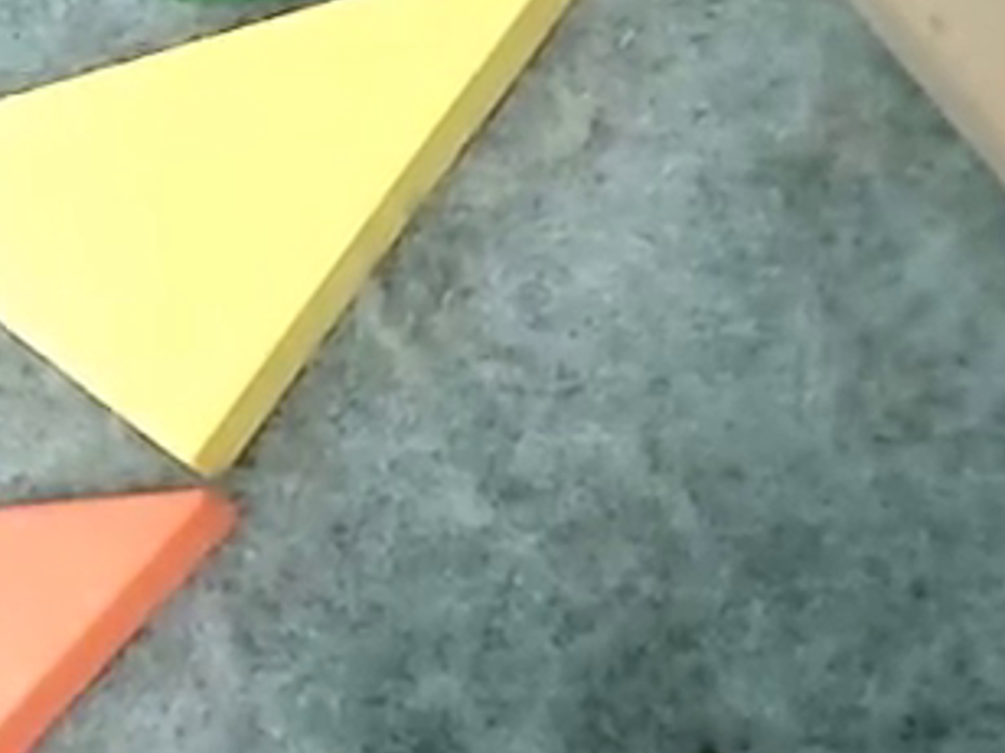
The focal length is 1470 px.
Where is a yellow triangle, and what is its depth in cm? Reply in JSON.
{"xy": [171, 220], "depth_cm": 16.3}
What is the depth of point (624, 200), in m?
0.16
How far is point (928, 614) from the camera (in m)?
0.14
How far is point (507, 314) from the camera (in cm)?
15.8
